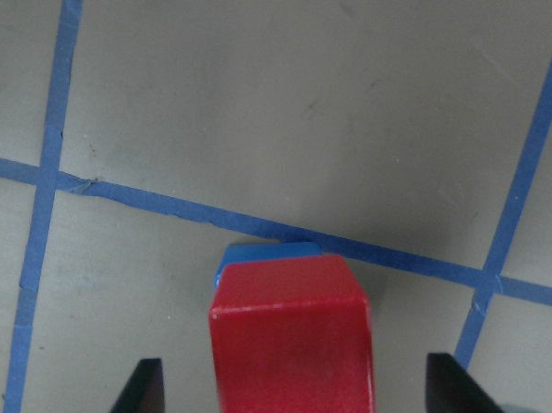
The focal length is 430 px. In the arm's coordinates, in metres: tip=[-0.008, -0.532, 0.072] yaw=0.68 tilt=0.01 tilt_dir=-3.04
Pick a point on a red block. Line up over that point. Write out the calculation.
Red block: at (290, 350)
Spot straight below the gripper: (291, 365)
Error right in the picture: about -0.001 m
Error up in the picture: about 0.018 m
Picture right, in the arm's axes = (cos(yaw), sin(yaw)) = (cos(0.68), sin(0.68)) = (0.778, 0.629)
Picture up, in the arm's axes = (-sin(yaw), cos(yaw)) = (-0.629, 0.778)
Move = error right * picture right + error up * picture up = -0.001 * (0.778, 0.629) + 0.018 * (-0.629, 0.778) = (-0.012, 0.013) m
Target = tip + move = (-0.008, -0.532) + (-0.012, 0.013) = (-0.020, -0.519) m
Distance to move = sqrt((-0.012)^2 + 0.013^2) = 0.018 m
Lined up before the move (within 0.02 m)? 0.018 < 0.02, so yes
